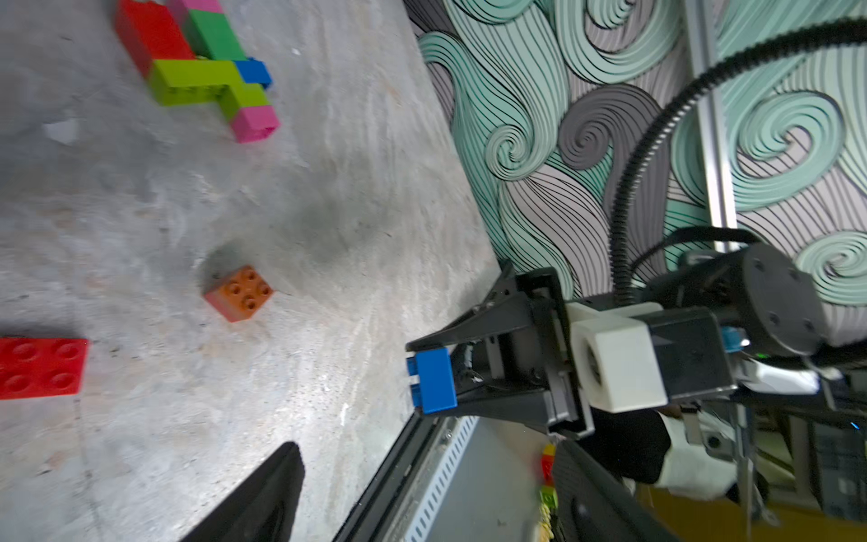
(1) How far are the gripper fingertips from the blue lego brick at [431, 360]? Reply in plain English.
Solution: The blue lego brick at [431, 360] sits 0.090m from the gripper's fingertips.
(2) What's the horizontal offset of the green brick at [182, 81] from the tool tip in this view? Reply in plain English.
Solution: In the left-right direction, the green brick at [182, 81] is displaced from the claw by 0.200m to the left.
(3) I want to know how far the green brick at [182, 81] is from the camera. Reply in plain English.
Solution: The estimated depth of the green brick at [182, 81] from the camera is 0.248m.
